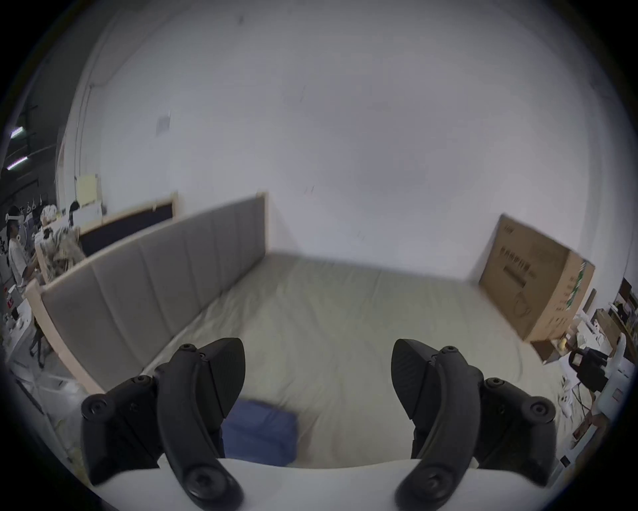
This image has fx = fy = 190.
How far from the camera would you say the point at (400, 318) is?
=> 71.6 centimetres
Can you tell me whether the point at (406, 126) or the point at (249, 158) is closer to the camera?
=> the point at (406, 126)
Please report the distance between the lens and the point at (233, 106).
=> 87.9 centimetres
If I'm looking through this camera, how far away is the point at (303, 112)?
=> 85.7 centimetres
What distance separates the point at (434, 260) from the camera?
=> 106.9 centimetres
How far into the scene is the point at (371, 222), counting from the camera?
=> 105.4 centimetres
